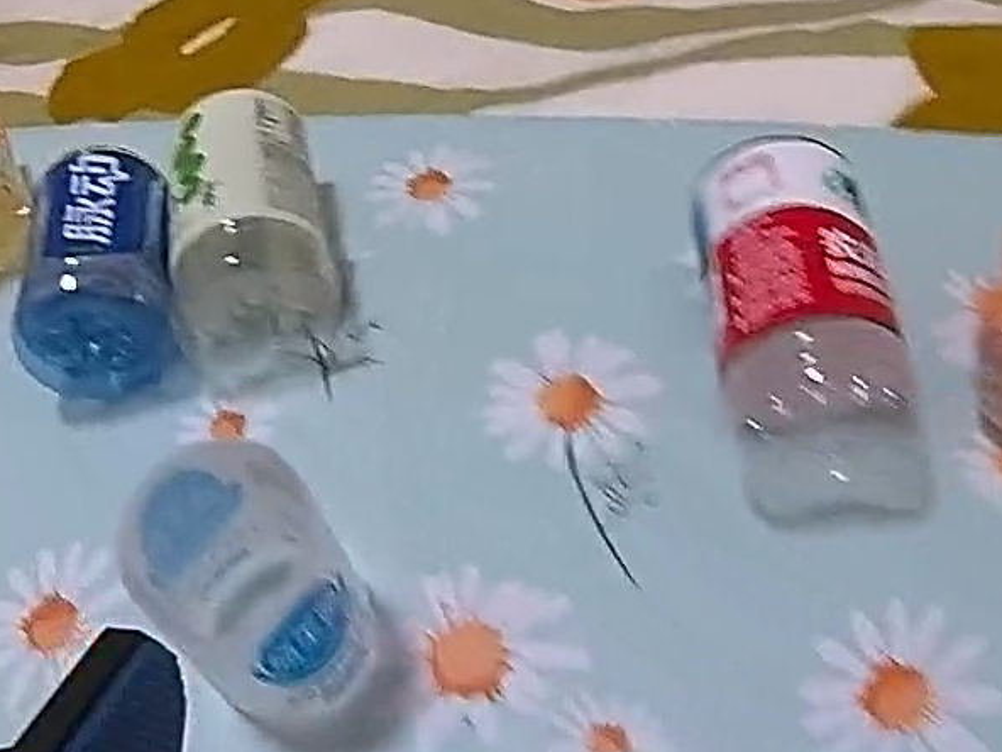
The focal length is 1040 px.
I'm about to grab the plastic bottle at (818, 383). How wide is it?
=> About 6 cm, judging by the image.
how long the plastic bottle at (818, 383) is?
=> Roughly 14 cm.
